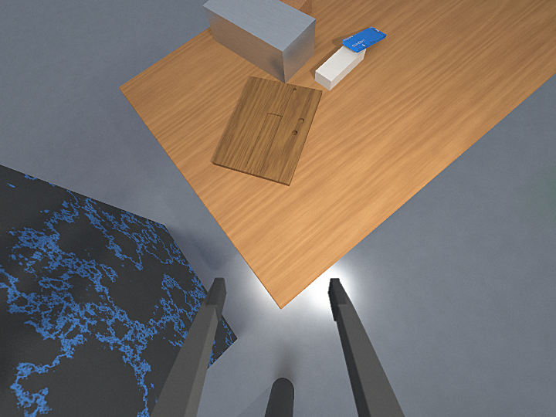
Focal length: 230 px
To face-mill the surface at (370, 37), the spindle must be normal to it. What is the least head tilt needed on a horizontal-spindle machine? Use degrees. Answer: 72°
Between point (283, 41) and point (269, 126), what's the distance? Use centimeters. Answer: 15.5 cm
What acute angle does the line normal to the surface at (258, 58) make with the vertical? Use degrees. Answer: 90°
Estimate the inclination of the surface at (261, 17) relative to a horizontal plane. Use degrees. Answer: 0°
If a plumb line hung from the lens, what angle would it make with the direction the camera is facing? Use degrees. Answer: 17°
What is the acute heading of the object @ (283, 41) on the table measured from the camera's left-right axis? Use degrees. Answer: 41°
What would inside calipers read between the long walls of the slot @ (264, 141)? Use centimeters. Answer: 3.2 cm
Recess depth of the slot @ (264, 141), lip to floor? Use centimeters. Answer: 0.3 cm
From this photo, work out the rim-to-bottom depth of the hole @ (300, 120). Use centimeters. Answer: 0.5 cm
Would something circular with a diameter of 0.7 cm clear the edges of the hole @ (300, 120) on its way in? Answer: Yes
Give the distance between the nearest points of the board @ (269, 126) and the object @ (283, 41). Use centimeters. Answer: 0.6 cm
